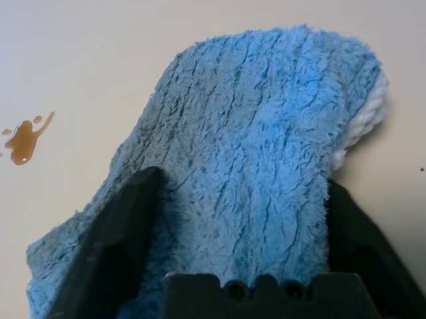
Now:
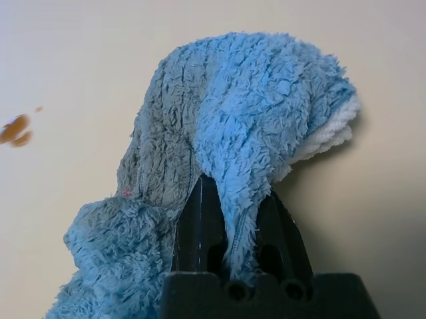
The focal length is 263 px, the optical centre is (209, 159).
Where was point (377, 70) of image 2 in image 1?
[240, 16]
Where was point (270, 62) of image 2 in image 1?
moved
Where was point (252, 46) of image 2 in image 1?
moved
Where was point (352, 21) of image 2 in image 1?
out of view
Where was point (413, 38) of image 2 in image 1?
out of view
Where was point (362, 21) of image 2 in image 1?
out of view
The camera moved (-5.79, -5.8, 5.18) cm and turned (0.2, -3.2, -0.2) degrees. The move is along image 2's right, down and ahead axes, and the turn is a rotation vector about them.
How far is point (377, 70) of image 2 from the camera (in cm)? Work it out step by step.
Same point in image 1: (240, 16)
Lens distortion: small
With the camera's turn undone = (240, 16) rotated by (-0.2, 3.2, 0.2) degrees = (255, 16)
Parallax in x = 255 - 377 = -122 px
Pixels from centre = 255 - 209 = 46 px
Depth = (focal length × move right - pixels from centre × move ahead) / parallax = (263 × (-5.79) - 46 × 5.18) / (-122) = (-1522.77 - 238.28) / (-122) = -1761.05 / (-122) = 14.4 cm
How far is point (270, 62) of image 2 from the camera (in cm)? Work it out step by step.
Same point in image 1: it moved, so can't triangulate
Estimated depth ≈ 10.6 cm
